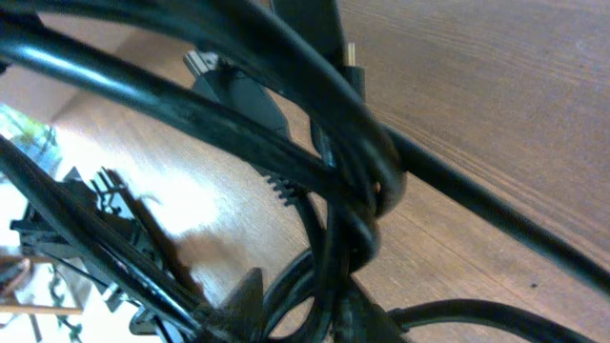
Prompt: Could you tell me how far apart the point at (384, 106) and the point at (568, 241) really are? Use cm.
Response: Around 25.5 centimetres, point to point.

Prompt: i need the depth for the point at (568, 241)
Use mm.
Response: 294 millimetres, roughly.

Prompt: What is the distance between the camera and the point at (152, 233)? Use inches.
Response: About 19.8 inches from the camera.

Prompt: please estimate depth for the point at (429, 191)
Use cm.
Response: 36.4 centimetres or so.

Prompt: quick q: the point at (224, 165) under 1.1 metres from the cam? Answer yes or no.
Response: Yes.

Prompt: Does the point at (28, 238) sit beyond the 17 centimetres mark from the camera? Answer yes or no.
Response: Yes.

